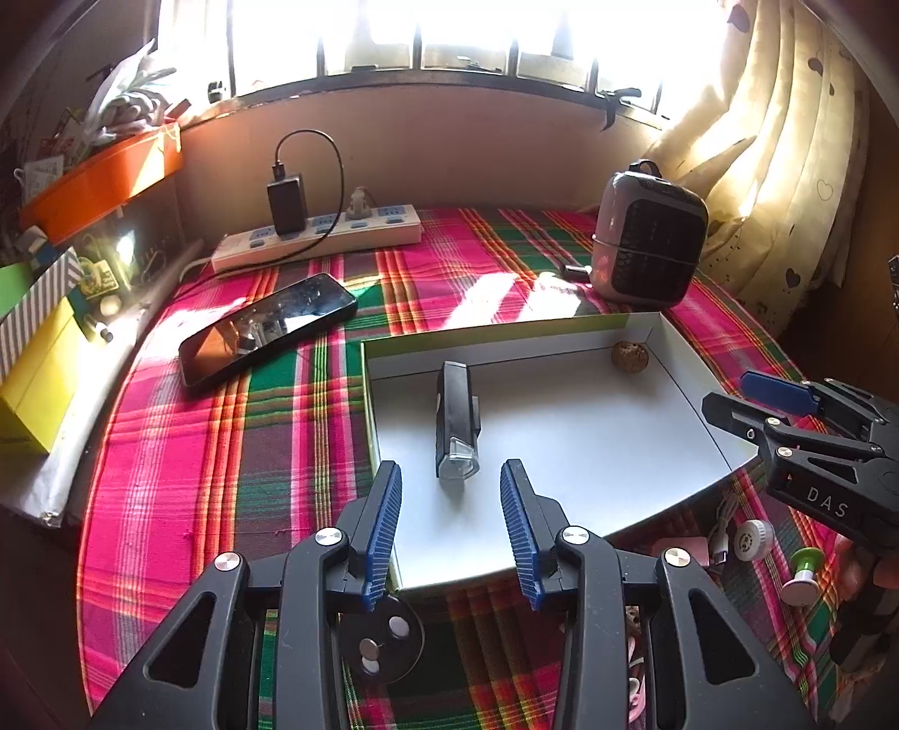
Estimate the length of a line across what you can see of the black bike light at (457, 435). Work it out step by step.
True size ≈ 6.9 cm
Endpoints: (456, 481), (461, 362)
Apparent size = √((461 − 456)² + (481 − 362)²) = 119 px
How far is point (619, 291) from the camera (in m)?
0.30
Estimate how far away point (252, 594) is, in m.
0.06
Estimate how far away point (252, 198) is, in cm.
41.6
